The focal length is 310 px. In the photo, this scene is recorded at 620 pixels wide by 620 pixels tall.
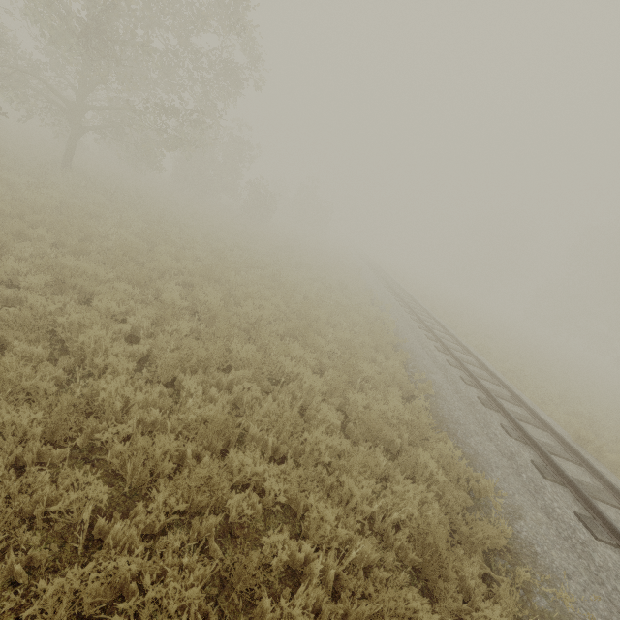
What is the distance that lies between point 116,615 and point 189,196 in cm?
2923

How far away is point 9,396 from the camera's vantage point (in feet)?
12.3

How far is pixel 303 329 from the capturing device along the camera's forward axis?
834 cm

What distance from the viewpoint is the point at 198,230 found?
1553 centimetres

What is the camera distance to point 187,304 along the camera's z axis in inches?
286

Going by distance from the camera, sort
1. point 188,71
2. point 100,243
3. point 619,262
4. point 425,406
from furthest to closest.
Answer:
point 619,262 → point 188,71 → point 100,243 → point 425,406

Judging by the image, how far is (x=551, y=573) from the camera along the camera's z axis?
430 centimetres

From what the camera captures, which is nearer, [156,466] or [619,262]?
[156,466]

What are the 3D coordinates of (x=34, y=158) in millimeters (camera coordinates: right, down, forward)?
(-13169, -7244, 14812)

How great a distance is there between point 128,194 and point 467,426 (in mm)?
17764

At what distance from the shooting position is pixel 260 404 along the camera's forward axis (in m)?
5.77

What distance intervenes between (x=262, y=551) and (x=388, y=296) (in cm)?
1746

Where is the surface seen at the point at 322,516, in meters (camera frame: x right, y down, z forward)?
(0.15, 2.64, 3.95)

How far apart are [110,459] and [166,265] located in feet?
20.9

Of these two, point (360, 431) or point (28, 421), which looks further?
point (360, 431)

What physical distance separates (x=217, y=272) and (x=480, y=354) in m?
13.7

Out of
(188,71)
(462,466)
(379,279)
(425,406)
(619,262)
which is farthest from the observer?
(619,262)

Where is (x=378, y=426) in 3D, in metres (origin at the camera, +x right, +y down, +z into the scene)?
(1.31, 2.24, 5.95)

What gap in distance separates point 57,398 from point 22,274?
126 inches

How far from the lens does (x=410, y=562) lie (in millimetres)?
4070

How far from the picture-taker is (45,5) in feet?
34.8

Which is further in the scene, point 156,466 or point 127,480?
point 156,466

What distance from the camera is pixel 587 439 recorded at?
952 cm
